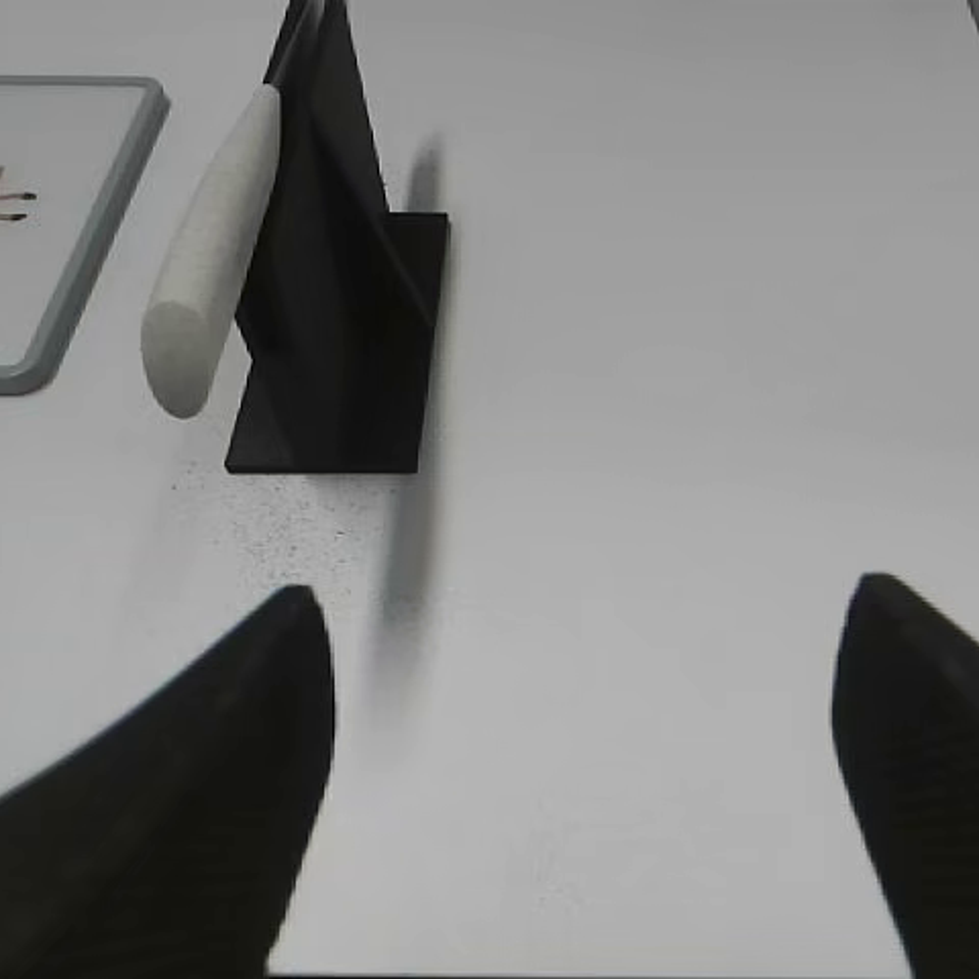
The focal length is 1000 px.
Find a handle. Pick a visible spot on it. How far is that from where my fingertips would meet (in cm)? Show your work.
Where the fingertips would meet: pixel (590, 661), depth ≈ 12.1 cm
Handle: pixel (202, 274), depth ≈ 27.9 cm
Forward = object depth − fingertip depth = 27.9 − 12.1 = 15.8 cm
Right of the fingertips ≈ -10.9 cm
Down from the fingertips ≈ -7.5 cm
Total distance = √(forward² + right² + down²) = √(15.8² + (-10.9)² + (-7.5)²) = 20.6 cm
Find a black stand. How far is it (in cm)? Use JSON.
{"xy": [339, 304], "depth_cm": 40.8}
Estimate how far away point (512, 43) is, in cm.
59.3
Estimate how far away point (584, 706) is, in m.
0.361
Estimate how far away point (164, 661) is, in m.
0.370
